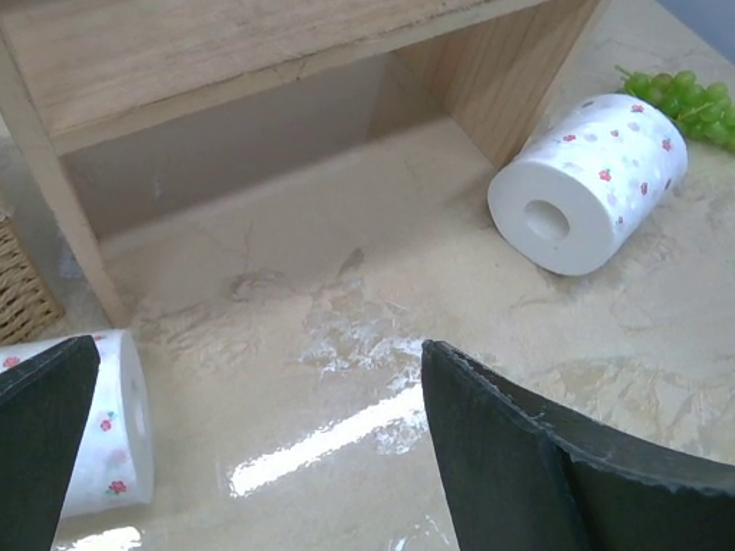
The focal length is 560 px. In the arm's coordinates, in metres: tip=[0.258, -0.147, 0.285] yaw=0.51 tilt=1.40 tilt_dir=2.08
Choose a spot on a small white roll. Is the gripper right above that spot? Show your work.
Small white roll: at (568, 202)
Going straight down, the gripper lands at: (259, 511)
Offset right in the picture ≈ 0.232 m
Offset up in the picture ≈ 0.205 m
Picture right, in the arm's axes = (cos(yaw), sin(yaw)) = (cos(0.51), sin(0.51)) = (0.873, 0.488)
Picture up, in the arm's axes = (-sin(yaw), cos(yaw)) = (-0.488, 0.873)
Move = offset right × picture right + offset up × picture up = 0.232 × (0.873, 0.488) + 0.205 × (-0.488, 0.873) = (0.102, 0.292) m
Goal = tip + move = (0.258, -0.147) + (0.102, 0.292) = (0.360, 0.145) m
Length of the move = √(0.102² + 0.292²) = 0.309 m
Lined up (within 0.02 m)? 0.309 ≥ 0.02, so no
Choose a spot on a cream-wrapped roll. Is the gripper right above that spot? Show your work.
Cream-wrapped roll: at (114, 465)
Going straight down, the gripper lands at: (259, 511)
Offset right in the picture ≈ -0.079 m
Offset up in the picture ≈ 0.010 m
Picture right, in the arm's axes = (cos(yaw), sin(yaw)) = (cos(0.51), sin(0.51)) = (0.873, 0.488)
Picture up, in the arm's axes = (-sin(yaw), cos(yaw)) = (-0.488, 0.873)
Move = offset right × picture right + offset up × picture up = -0.079 × (0.873, 0.488) + 0.010 × (-0.488, 0.873) = (-0.074, -0.030) m
Goal = tip + move = (0.258, -0.147) + (-0.074, -0.030) = (0.184, -0.177) m
Length of the move = √((-0.074)² + (-0.030)²) = 0.080 m
Lined up (within 0.02 m)? 0.080 ≥ 0.02, so no
